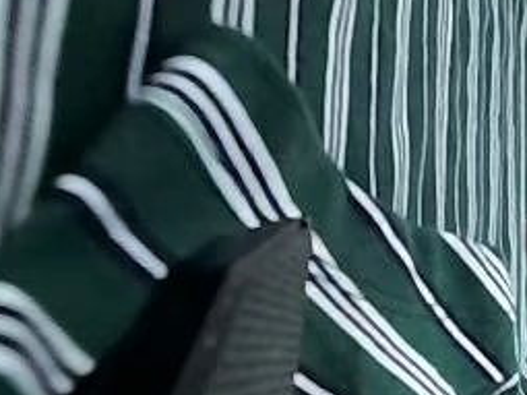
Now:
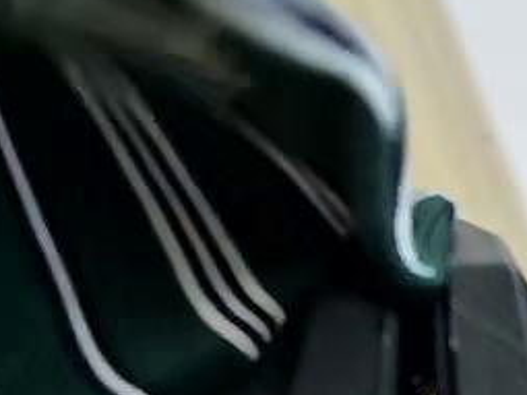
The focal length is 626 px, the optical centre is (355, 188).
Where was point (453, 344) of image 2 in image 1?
on the gripper
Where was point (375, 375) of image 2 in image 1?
on the gripper
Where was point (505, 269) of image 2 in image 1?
on the gripper
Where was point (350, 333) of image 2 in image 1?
on the gripper
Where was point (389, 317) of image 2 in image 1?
on the gripper
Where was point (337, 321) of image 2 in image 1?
on the gripper
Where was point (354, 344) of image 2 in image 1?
on the gripper
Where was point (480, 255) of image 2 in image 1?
on the gripper
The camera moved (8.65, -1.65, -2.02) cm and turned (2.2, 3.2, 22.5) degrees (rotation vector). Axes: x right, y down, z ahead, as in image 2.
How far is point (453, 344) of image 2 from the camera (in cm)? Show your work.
In image 1: it moves with the camera, so can't triangulate
Depth ≈ 6.5 cm
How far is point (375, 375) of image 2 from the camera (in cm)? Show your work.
In image 1: it moves with the camera, so can't triangulate
Depth ≈ 6.4 cm
